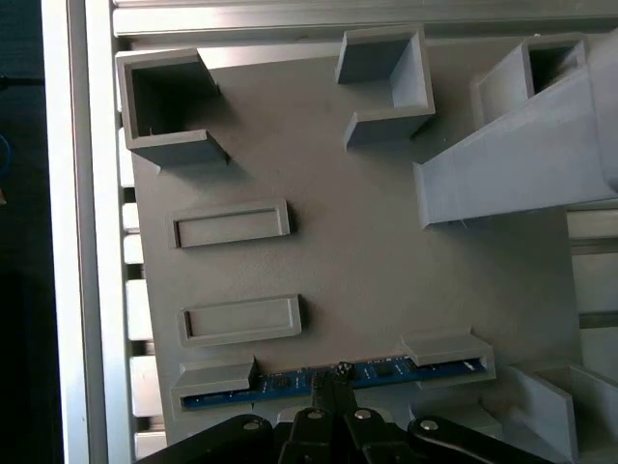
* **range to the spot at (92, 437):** 20 cm
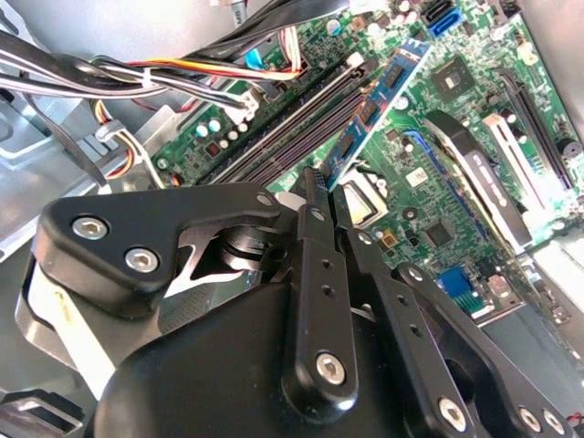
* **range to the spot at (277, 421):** 6 cm
